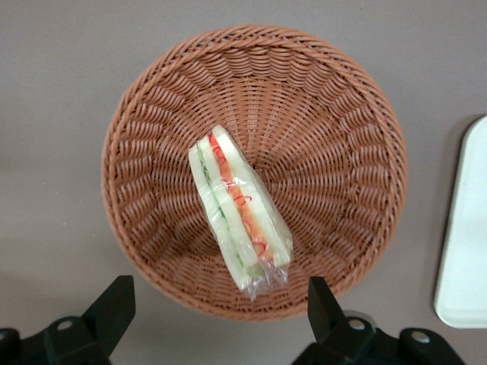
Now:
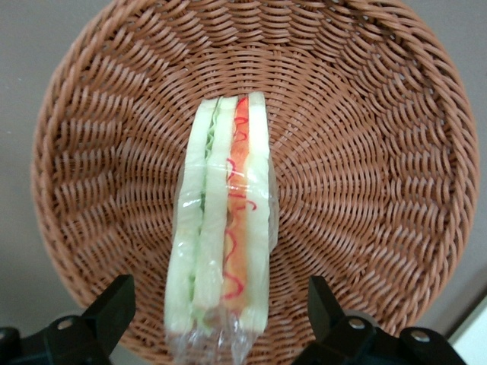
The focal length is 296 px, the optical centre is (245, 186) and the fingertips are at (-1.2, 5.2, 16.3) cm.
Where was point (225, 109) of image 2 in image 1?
[204, 148]
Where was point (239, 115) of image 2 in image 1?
[214, 147]
